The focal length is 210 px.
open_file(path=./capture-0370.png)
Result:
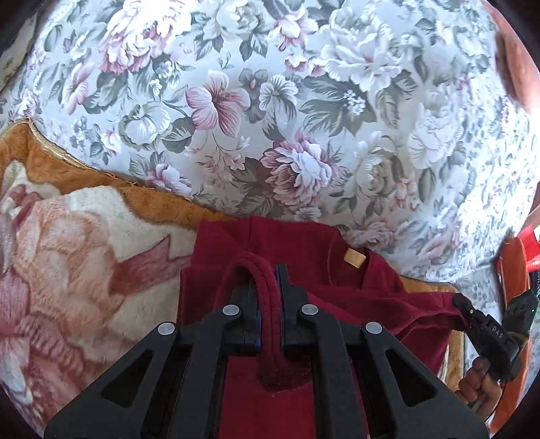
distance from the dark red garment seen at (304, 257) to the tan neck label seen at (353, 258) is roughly 7.6 cm
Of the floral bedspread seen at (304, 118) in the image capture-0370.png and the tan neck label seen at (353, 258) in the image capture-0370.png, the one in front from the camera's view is the floral bedspread.
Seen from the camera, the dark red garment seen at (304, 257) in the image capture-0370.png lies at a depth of 23.5 cm.
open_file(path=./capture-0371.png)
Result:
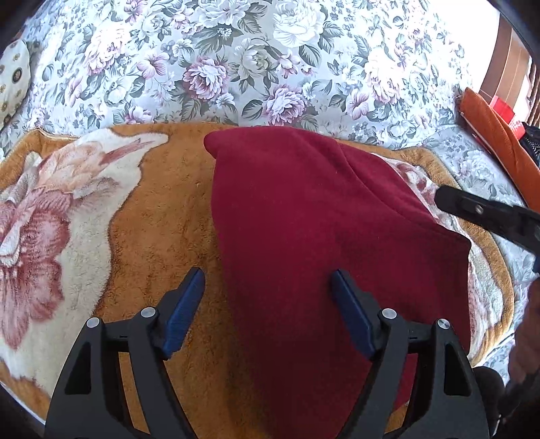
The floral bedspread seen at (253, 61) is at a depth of 28.7 cm.
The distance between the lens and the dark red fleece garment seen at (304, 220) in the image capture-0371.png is 12.2 cm.
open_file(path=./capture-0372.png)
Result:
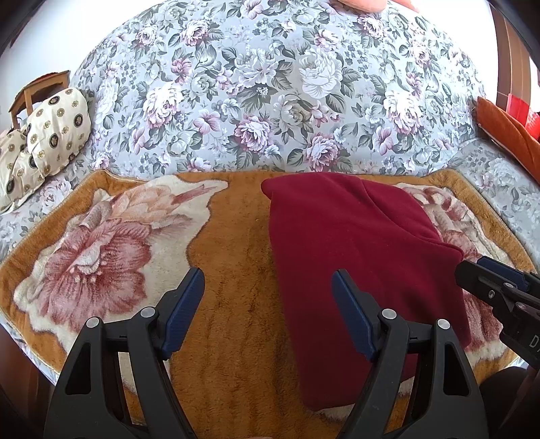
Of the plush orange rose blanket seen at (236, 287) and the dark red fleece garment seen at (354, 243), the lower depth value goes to the dark red fleece garment.
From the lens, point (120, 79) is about 37.6 cm away.
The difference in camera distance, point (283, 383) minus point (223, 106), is -27.2 cm.
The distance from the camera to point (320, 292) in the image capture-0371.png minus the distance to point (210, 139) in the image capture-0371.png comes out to -6.8 cm.
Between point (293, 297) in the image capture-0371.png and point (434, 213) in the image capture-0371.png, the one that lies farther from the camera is point (434, 213) in the image capture-0371.png.
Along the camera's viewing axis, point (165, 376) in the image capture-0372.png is 4.6 cm out.
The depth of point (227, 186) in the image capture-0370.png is 22.7 cm.
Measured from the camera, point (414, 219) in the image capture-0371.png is 13.0 cm away.
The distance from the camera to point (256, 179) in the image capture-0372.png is 42.3 cm.
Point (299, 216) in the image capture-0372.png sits 20.7 cm from the camera.
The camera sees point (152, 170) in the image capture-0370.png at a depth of 21.3 cm.
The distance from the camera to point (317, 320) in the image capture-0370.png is 7.4 cm.
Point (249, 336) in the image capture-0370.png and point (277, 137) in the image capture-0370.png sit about 17.9 cm from each other.
